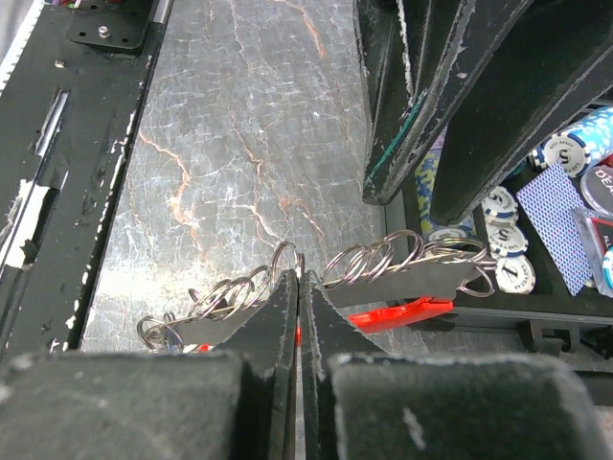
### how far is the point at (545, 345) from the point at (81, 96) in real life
Roughly 0.427 metres.

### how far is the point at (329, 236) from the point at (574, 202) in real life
Roughly 0.193 metres.

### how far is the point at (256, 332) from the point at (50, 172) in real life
Roughly 0.324 metres.

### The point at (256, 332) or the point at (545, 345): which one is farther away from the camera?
The point at (545, 345).

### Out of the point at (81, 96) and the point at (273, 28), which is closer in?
The point at (81, 96).

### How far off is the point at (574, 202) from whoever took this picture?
Roughly 0.322 metres.

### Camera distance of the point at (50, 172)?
Roughly 0.336 metres.

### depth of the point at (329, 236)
Roughly 0.349 metres.

